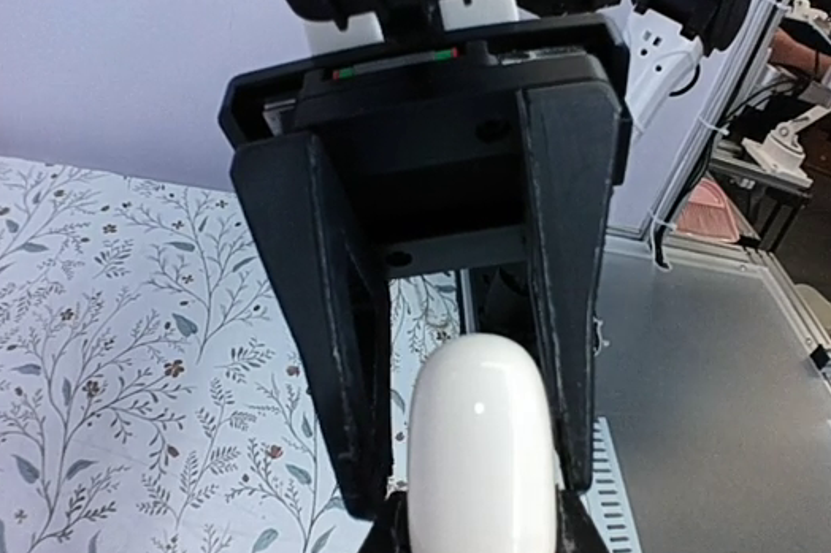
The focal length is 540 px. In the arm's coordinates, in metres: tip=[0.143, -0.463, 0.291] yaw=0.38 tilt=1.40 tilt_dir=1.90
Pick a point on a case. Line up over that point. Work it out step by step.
Case: at (482, 503)
Where the gripper would land: (482, 513)
Offset right in the image ≈ -0.007 m
Offset up in the image ≈ -0.011 m
Image right, in the arm's axes = (cos(yaw), sin(yaw)) = (cos(0.38), sin(0.38)) = (0.929, 0.371)
Image up, in the arm's axes = (-sin(yaw), cos(yaw)) = (-0.371, 0.929)
Move = offset right * image right + offset up * image up = -0.007 * (0.929, 0.371) + (-0.011) * (-0.371, 0.929) = (-0.002, -0.013) m
Goal = tip + move = (0.143, -0.463) + (-0.002, -0.013) = (0.141, -0.476) m
Length of the move = sqrt((-0.002)^2 + (-0.013)^2) = 0.013 m
Already lined up (within 0.02 m)? 0.013 < 0.02, so yes
